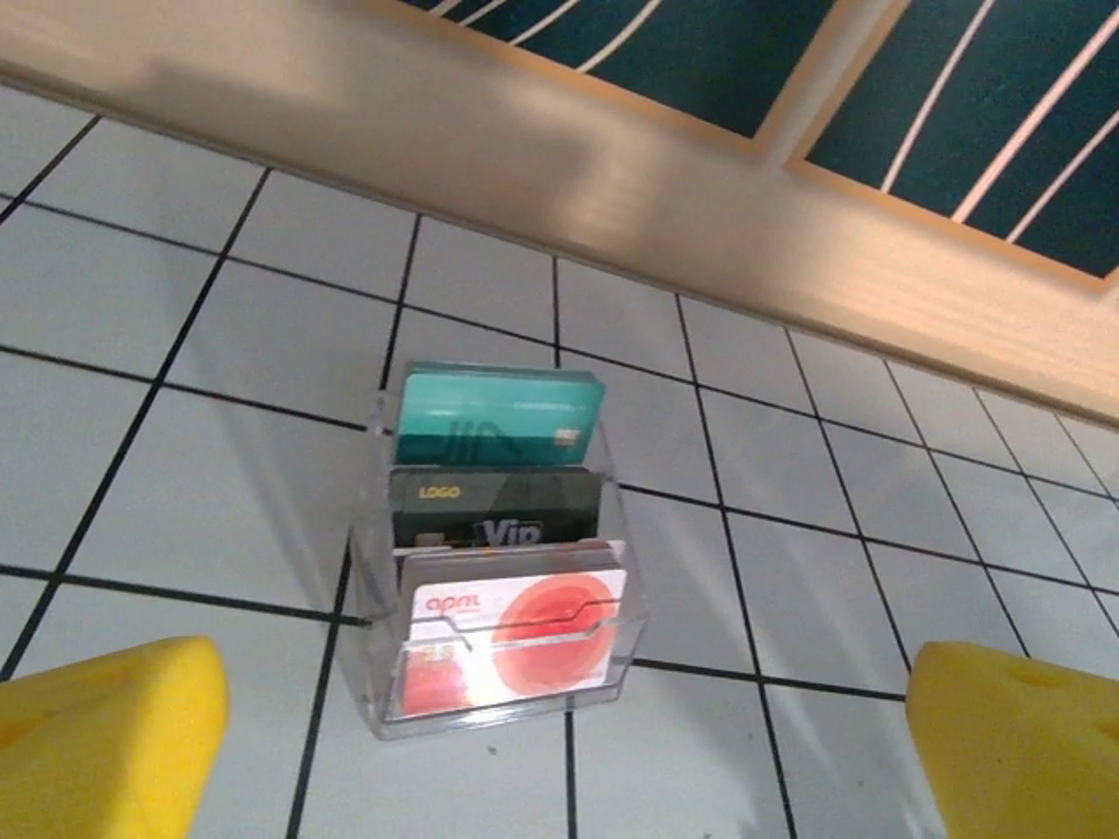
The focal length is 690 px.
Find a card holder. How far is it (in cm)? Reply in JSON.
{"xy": [479, 637], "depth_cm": 25.2}
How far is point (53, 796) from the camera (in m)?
0.064
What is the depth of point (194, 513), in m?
0.283
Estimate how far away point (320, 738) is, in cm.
24.7
